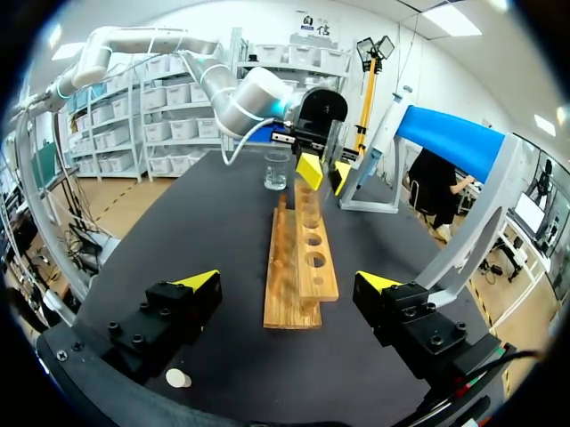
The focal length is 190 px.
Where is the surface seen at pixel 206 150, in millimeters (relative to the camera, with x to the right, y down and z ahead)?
(-1006, -695, 2061)

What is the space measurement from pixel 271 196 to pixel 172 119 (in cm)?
253.2

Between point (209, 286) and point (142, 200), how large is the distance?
2.245 m

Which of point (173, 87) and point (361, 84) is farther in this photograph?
point (361, 84)

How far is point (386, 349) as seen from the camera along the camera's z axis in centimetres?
16.1

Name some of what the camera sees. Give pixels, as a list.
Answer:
- glass beaker [276, 171]

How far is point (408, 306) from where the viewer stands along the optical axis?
0.061 meters

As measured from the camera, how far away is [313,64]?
4.817ft

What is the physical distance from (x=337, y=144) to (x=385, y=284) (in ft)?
0.487

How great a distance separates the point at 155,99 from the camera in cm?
142.0

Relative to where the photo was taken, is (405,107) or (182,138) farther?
(182,138)

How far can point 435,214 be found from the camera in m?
1.396

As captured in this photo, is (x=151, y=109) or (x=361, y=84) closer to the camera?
(x=151, y=109)

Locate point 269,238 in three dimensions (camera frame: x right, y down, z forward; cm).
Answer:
(-3.4, 5.4, 32.6)

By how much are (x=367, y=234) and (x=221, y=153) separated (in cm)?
63.0

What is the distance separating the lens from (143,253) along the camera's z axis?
249 mm

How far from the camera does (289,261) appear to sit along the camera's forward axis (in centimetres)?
26.8

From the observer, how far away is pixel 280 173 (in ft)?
1.504
